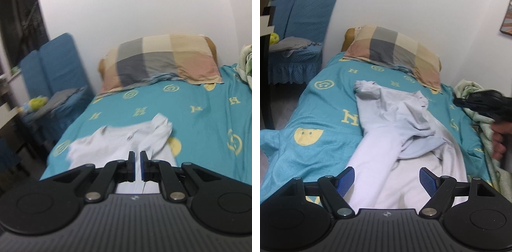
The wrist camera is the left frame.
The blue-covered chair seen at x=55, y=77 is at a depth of 44 inches.
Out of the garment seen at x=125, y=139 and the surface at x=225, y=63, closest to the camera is the garment seen at x=125, y=139.
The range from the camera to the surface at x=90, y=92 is 45 inches.
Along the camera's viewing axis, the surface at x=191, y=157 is 12 inches out.
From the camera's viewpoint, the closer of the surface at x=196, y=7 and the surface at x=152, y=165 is the surface at x=152, y=165.
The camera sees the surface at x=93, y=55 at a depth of 41 inches.
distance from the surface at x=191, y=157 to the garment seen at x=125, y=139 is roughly 7 inches
